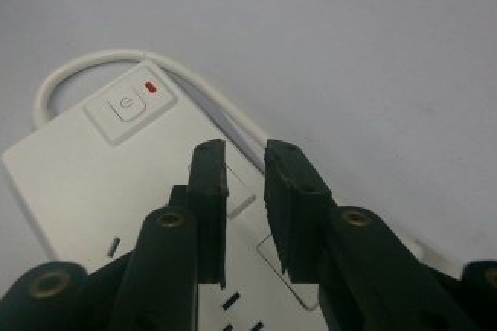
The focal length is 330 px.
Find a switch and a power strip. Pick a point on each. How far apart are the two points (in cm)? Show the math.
Switch: pixel (127, 104), depth ≈ 15.2 cm
Power strip: pixel (96, 167), depth ≈ 14.3 cm
Difference across the image ≈ 3.0 cm
Depth difference = 15.2 - 14.3 = 0.9 cm
Straight-line distance = sqrt(difference across the image^2 + depth difference^2) = sqrt(3.0^2 + 0.9^2) = 3.1 cm
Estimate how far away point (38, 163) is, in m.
0.145
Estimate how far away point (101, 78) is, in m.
0.191
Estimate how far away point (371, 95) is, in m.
0.182
